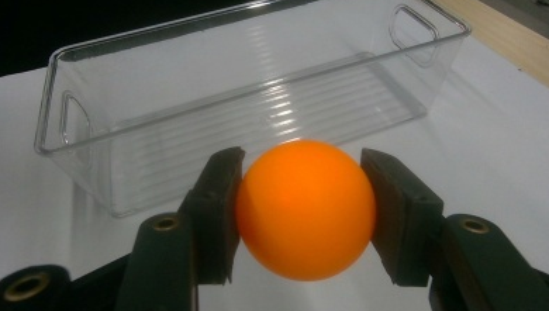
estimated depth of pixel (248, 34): 24 centimeters
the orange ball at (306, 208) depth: 7 centimeters
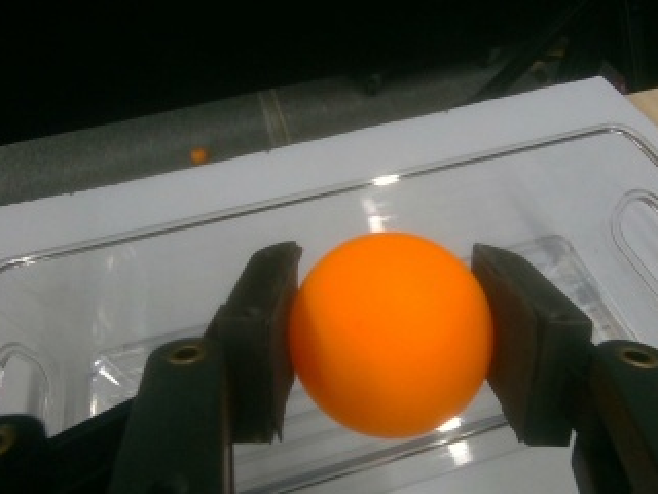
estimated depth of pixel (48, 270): 17 centimeters
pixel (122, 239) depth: 16 centimeters
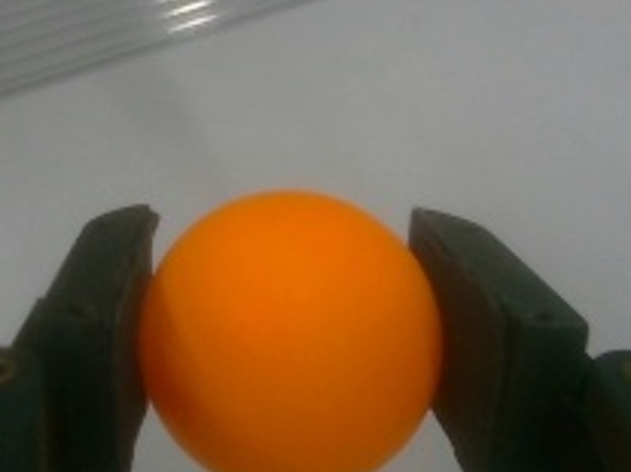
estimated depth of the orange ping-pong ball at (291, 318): 8 centimeters
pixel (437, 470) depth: 17 centimeters
